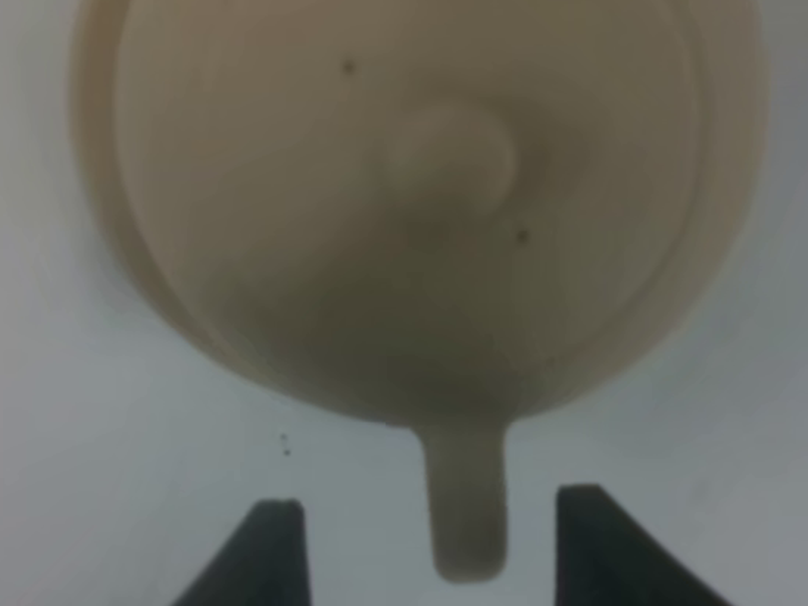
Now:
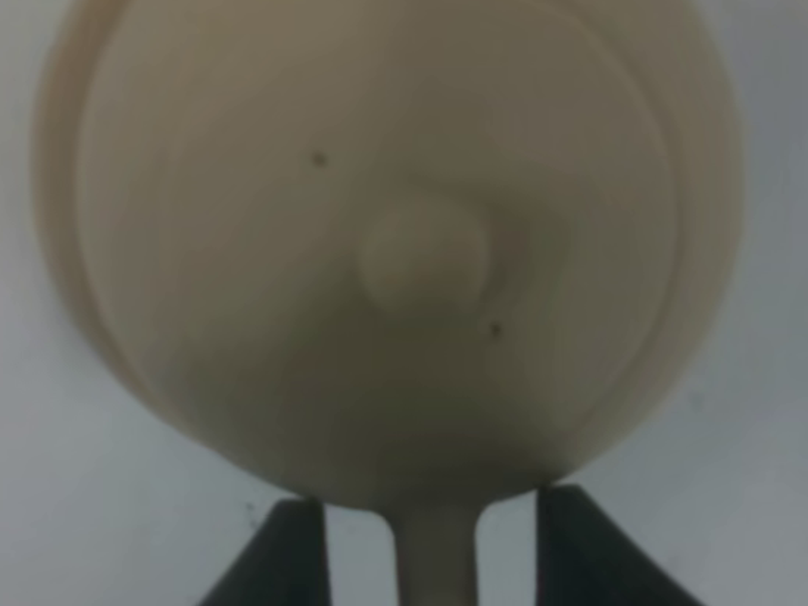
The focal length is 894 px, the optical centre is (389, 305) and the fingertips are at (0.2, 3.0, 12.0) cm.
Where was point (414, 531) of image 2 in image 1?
[440, 445]
